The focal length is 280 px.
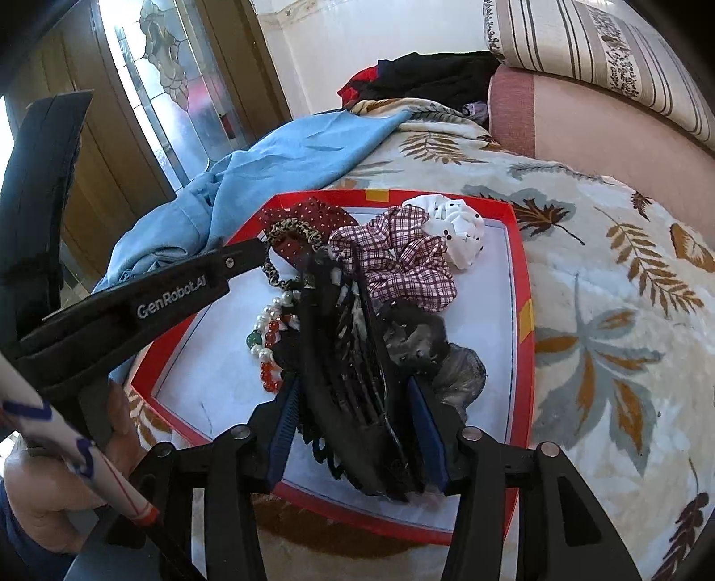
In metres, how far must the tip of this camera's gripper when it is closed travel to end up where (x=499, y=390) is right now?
0.08

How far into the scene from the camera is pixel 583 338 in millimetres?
145

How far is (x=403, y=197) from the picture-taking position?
0.25 meters

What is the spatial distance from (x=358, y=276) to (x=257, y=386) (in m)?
0.11

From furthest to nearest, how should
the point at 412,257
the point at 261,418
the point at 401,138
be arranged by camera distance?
1. the point at 401,138
2. the point at 412,257
3. the point at 261,418

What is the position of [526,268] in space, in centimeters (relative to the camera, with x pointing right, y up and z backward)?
(11.8, 2.7, -15.8)

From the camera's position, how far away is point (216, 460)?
0.201 ft

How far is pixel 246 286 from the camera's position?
238 millimetres

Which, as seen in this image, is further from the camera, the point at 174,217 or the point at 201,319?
the point at 174,217

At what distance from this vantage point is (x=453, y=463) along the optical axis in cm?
6.6

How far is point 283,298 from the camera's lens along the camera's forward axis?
207mm

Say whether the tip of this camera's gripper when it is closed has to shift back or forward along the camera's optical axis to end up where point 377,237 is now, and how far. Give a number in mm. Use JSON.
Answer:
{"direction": "forward", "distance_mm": 45}

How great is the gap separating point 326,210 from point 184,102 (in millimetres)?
912

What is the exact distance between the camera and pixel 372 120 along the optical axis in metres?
0.47

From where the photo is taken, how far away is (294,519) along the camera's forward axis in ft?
0.38

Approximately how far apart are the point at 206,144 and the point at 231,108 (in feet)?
0.56

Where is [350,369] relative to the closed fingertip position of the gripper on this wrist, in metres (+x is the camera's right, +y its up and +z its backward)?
(-0.002, 0.014, 0.028)

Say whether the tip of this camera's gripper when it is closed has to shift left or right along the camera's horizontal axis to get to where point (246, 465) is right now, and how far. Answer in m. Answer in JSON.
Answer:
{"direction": "left", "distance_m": 0.031}

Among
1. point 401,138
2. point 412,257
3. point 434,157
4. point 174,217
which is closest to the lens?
point 412,257

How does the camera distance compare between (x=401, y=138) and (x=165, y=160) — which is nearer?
(x=401, y=138)

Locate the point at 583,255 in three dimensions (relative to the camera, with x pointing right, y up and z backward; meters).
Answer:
(0.220, 0.051, -0.190)

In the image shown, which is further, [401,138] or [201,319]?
[401,138]

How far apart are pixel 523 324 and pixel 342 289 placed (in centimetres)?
11.3

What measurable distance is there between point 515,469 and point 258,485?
74 millimetres

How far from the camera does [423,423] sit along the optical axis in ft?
0.29

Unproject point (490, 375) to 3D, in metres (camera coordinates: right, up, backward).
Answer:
(0.081, -0.039, -0.144)

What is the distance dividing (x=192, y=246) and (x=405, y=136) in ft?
1.35
